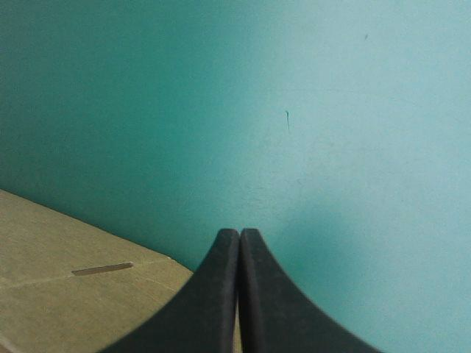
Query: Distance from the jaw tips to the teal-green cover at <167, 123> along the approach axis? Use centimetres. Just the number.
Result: 20.9
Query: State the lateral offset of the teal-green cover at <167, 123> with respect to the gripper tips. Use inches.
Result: left by 2.4
